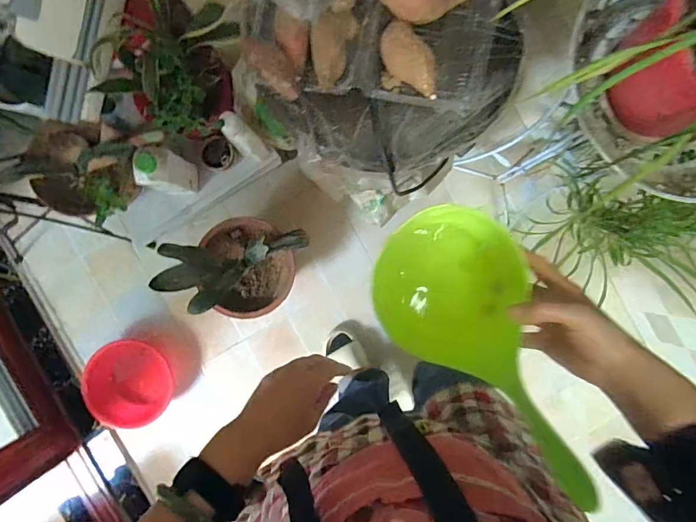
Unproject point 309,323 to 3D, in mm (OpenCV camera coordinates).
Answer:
(-122, 196, 1379)

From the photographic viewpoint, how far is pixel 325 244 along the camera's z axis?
137.3 centimetres

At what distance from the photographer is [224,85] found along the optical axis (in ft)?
3.33

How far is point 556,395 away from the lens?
1.373ft

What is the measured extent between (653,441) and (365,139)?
53.9 cm

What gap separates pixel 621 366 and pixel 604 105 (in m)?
0.38

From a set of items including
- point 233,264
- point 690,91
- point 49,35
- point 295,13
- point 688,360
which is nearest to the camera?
point 690,91

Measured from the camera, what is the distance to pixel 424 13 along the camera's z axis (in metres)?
0.64

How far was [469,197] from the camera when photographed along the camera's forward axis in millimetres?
1341

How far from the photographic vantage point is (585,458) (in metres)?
0.40

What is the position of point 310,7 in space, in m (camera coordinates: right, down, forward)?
(-0.054, -0.366, 0.633)

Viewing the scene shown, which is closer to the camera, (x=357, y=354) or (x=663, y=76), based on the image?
(x=663, y=76)

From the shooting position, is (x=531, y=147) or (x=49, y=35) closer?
(x=49, y=35)

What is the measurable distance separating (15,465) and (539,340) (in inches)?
56.63

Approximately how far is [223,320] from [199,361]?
0.521 feet

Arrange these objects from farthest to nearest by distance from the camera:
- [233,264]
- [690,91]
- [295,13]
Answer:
[233,264]
[295,13]
[690,91]

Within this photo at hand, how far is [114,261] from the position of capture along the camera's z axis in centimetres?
135.0

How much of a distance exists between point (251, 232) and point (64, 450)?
2.969 feet

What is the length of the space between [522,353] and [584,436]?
8.9cm

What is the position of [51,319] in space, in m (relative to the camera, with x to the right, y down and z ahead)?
(-0.917, 0.179, 1.352)

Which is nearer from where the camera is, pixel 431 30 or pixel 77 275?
pixel 431 30

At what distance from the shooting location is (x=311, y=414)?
45.7cm

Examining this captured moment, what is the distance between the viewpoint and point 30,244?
51.83 inches
